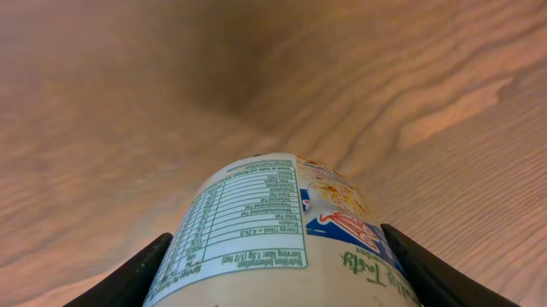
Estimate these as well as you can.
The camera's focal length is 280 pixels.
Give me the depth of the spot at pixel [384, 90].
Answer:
~226 mm
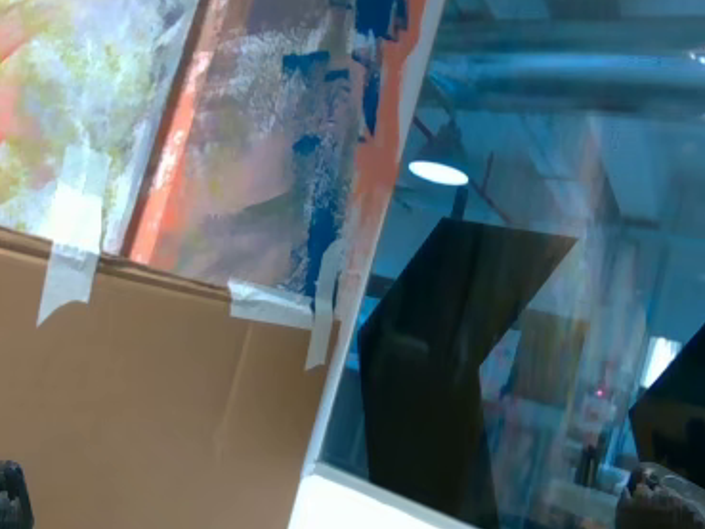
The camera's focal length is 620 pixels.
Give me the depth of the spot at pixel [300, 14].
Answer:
~776 mm
